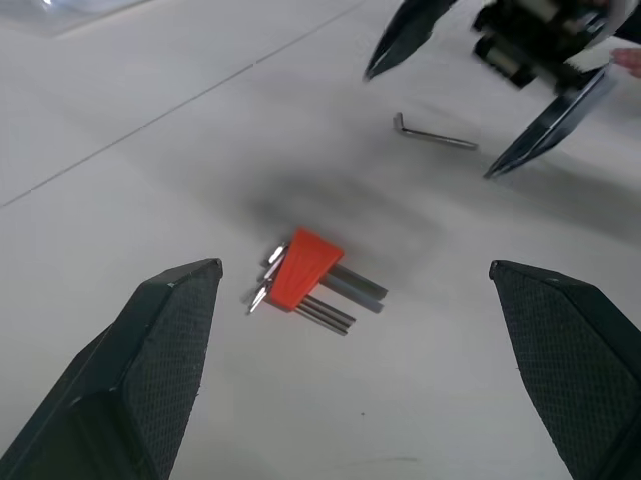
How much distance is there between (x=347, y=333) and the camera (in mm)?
194

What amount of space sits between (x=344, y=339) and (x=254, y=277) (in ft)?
0.184

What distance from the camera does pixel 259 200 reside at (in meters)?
0.243

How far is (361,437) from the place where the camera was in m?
0.164

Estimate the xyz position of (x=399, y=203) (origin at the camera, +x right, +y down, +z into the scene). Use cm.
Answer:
(5.1, -2.5, 25.7)

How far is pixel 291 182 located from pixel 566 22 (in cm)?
16.2

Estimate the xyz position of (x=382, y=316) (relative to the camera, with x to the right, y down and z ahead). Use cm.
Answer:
(3.1, 3.8, 20.2)

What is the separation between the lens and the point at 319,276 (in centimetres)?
20.4

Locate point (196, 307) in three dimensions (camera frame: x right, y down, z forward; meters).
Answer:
(-0.026, 0.014, 0.083)

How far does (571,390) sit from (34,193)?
0.266 meters

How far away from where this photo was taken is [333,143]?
288 mm

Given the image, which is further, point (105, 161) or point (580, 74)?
point (105, 161)

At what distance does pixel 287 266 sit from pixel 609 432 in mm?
158

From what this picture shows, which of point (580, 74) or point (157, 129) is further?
point (157, 129)

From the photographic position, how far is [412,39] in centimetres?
18.9

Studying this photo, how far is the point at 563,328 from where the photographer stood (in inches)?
2.89

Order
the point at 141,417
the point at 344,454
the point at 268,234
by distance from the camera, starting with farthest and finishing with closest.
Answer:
the point at 268,234 > the point at 344,454 > the point at 141,417

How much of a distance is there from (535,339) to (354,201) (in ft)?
0.585

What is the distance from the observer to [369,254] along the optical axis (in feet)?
0.746

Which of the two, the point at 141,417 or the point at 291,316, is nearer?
the point at 141,417

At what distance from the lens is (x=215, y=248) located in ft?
0.709

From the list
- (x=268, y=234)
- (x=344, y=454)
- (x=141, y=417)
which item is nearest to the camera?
(x=141, y=417)

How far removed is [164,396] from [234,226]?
16.6 centimetres
